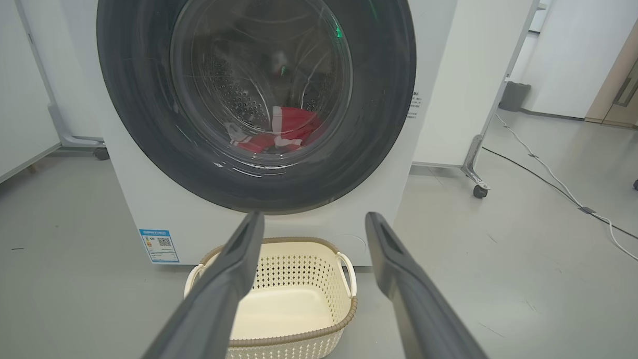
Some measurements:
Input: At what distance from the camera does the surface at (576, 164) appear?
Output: 1552mm
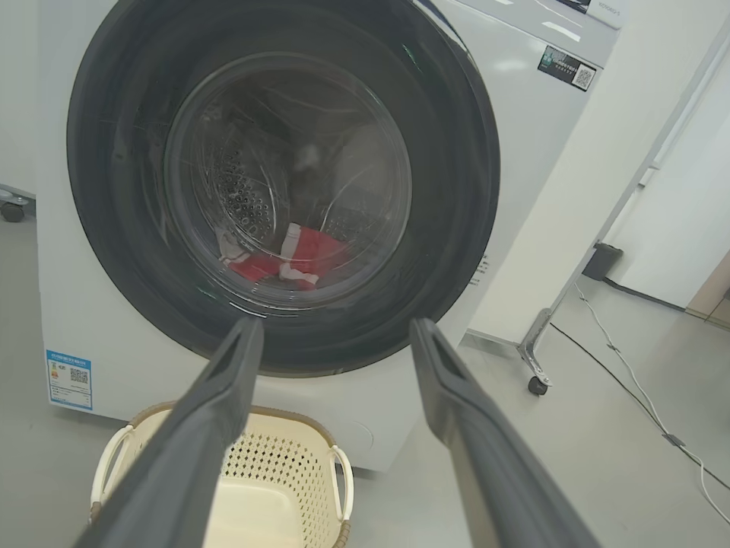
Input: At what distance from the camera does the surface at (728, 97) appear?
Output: 2514mm
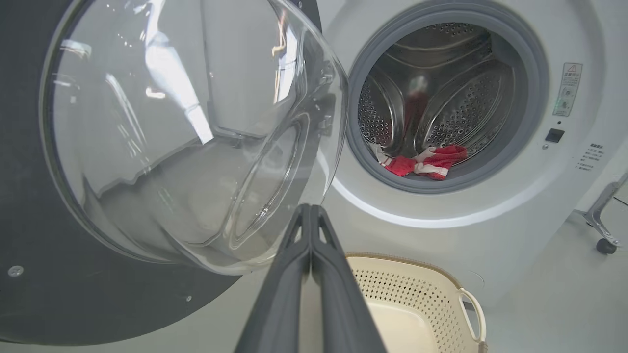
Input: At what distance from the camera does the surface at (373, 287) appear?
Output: 579mm
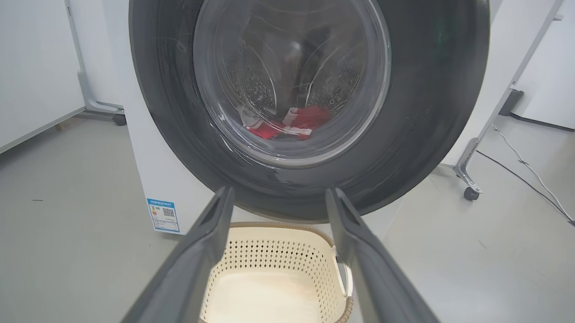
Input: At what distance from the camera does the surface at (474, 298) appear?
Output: 574mm
